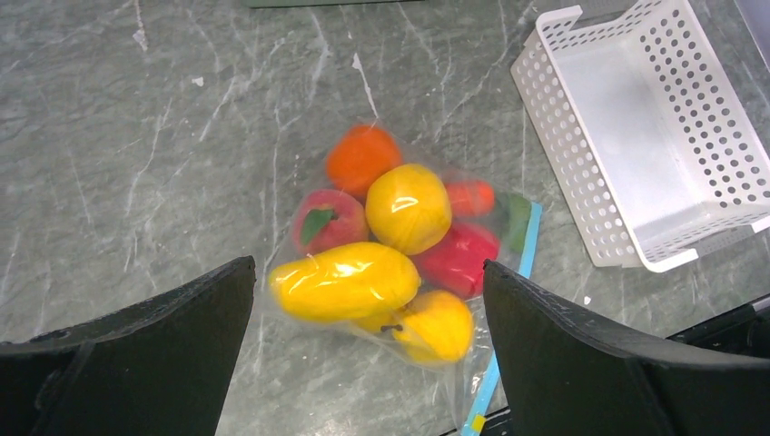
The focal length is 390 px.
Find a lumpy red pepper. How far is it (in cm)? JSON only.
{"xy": [450, 265], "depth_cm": 36.0}
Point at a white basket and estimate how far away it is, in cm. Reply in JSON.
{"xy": [656, 153], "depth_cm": 50.6}
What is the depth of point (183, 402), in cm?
9.7
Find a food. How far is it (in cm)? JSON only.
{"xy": [408, 200], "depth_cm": 32.5}
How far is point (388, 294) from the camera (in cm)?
30.2
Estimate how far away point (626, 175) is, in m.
0.492
